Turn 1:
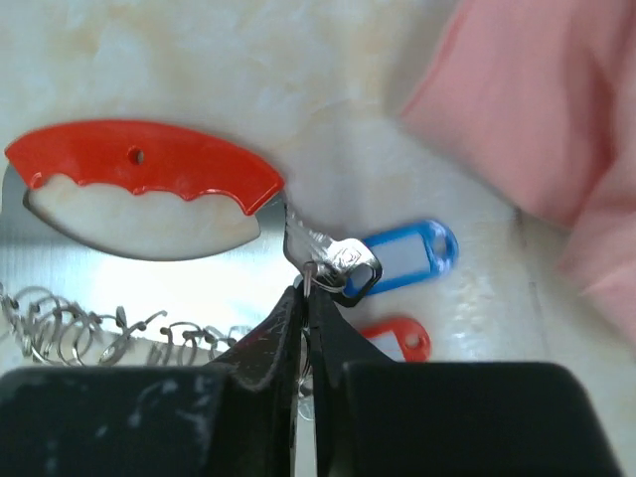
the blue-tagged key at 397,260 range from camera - 145 mm
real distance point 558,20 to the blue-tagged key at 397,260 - 89 mm
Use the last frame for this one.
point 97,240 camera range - 164 mm
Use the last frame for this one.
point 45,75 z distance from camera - 160 mm
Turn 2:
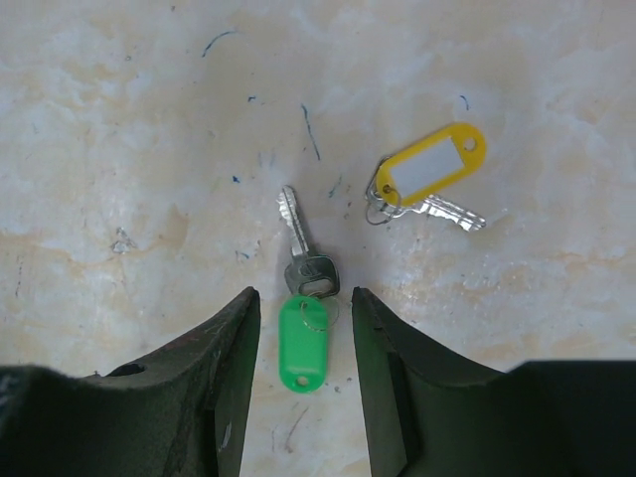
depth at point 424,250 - 173 mm
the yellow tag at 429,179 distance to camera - 165 mm
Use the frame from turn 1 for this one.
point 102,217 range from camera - 162 mm
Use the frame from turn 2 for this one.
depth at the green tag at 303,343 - 176 mm
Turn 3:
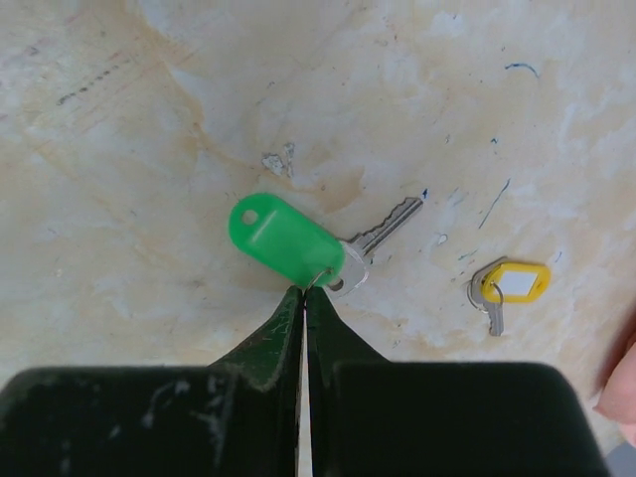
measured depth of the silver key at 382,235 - 156 mm
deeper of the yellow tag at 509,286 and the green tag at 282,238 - the yellow tag
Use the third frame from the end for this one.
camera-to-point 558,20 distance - 113 mm
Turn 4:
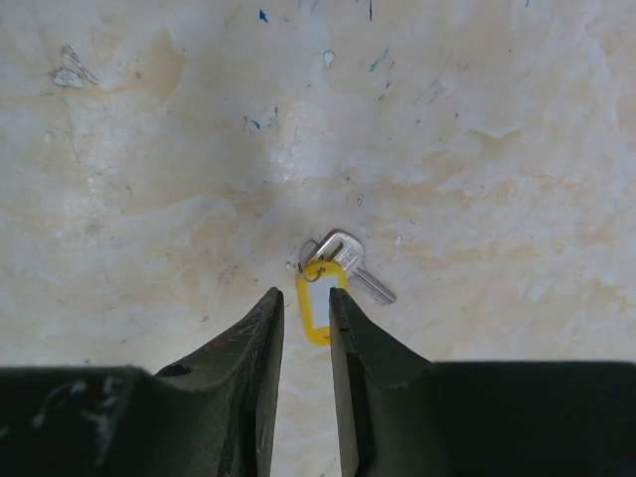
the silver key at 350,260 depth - 177 mm
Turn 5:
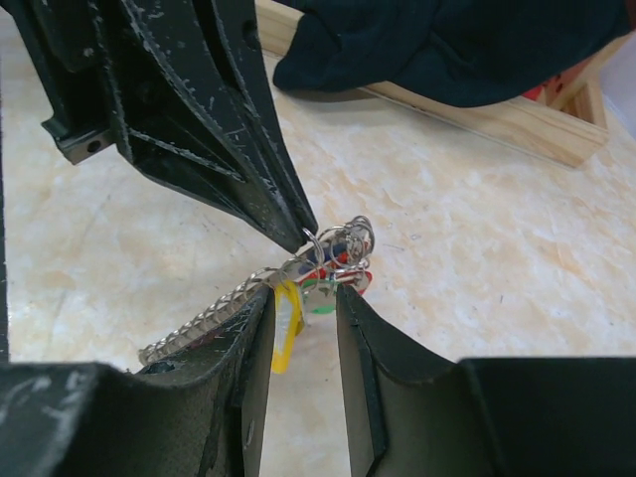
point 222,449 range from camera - 62 mm
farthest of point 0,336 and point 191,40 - point 0,336
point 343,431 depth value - 257 mm
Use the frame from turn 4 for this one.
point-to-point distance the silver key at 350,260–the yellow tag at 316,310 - 28 mm
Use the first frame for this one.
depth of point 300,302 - 127 mm
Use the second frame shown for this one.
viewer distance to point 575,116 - 161 mm
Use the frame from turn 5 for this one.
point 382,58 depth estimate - 370 mm
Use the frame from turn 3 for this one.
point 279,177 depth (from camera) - 130 mm
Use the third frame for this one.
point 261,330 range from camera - 98 mm
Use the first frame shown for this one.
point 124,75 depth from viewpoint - 156 mm
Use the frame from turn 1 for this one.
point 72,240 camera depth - 165 mm
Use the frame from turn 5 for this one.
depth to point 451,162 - 409 mm
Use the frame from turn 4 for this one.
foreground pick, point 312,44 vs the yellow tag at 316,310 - point 312,44
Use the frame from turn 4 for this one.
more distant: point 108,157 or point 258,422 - point 108,157
